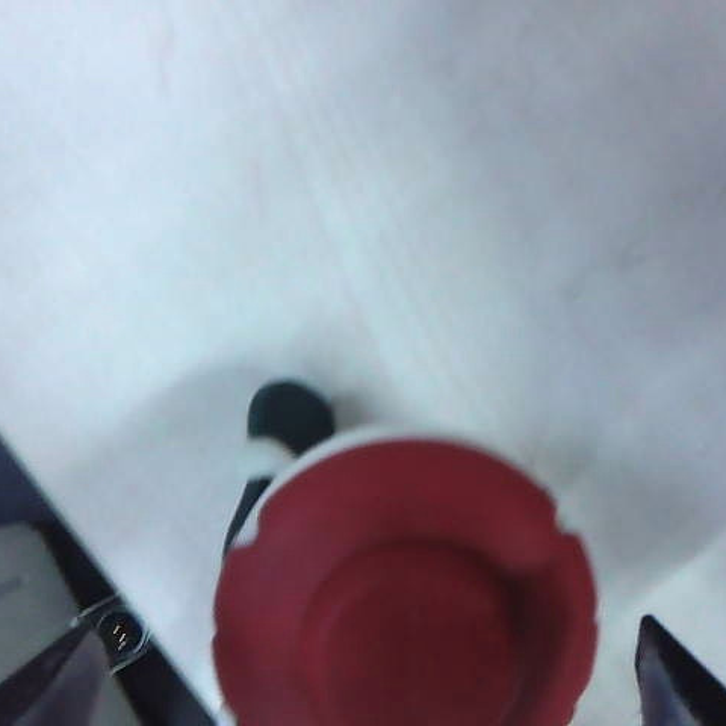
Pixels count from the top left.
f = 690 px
[request] Align with the doll: left or right?
(A) right
(B) left
[reply] (B)
